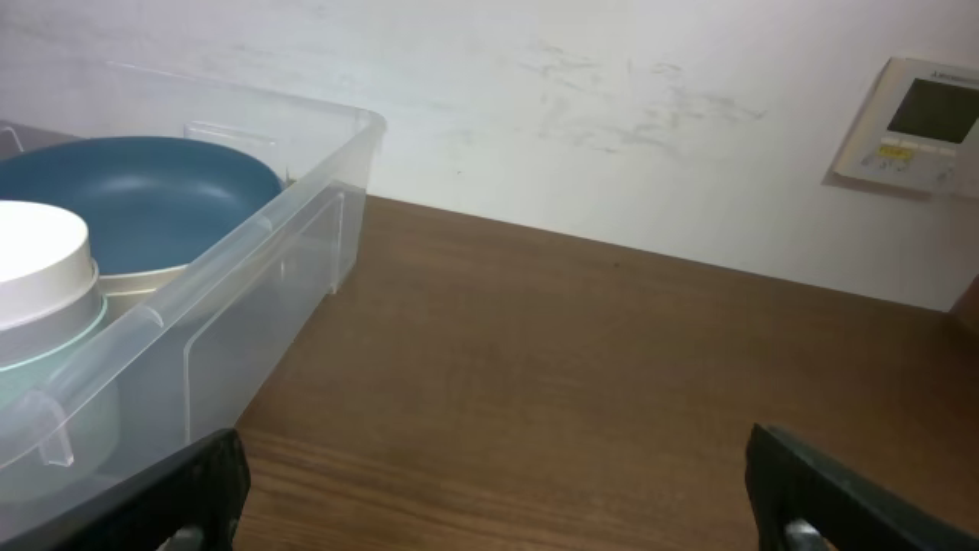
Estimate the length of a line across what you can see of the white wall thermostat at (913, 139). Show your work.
Real span ≈ 13.1 cm
Opposite edges: (905, 188), (928, 63)
Span in pixels = √((928 − 905)² + (188 − 63)²) = 127 px
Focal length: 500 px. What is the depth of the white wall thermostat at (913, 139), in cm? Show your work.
Distance = focal length × real span ÷ span in pixels = 500 × 13.1 ÷ 127 = 51.6 cm
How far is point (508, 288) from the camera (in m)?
0.49
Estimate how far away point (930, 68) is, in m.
0.50
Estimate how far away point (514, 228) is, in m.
0.62
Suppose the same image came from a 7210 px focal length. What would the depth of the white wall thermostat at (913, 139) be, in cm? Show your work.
Distance = focal length × real span ÷ span in pixels = 7210 × 13.1 ÷ 127 = 743.7 cm
